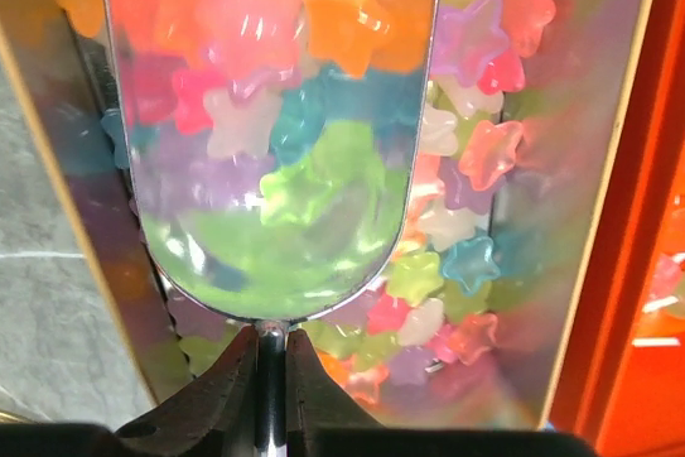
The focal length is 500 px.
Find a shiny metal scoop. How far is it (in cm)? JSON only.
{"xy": [269, 168], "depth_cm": 11.1}
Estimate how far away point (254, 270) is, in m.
0.118
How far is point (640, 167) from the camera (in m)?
0.109
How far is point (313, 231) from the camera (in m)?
0.117
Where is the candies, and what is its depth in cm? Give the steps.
Position in the image: (445, 268)
Edges: (450, 278), (493, 248)
Span in pixels = √((493 - 450)² + (278 - 248)²) = 52 px
Actual span ≈ 1.7 cm
Distance from the camera = focal length · actual span / span in pixels = 500 · 1.7 / 52 = 16.3 cm
